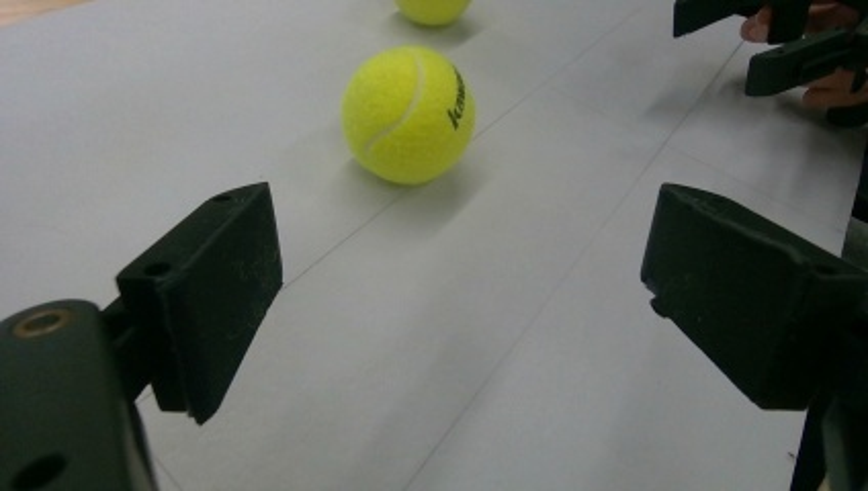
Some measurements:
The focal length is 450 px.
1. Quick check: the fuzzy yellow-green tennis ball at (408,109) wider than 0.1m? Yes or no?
no
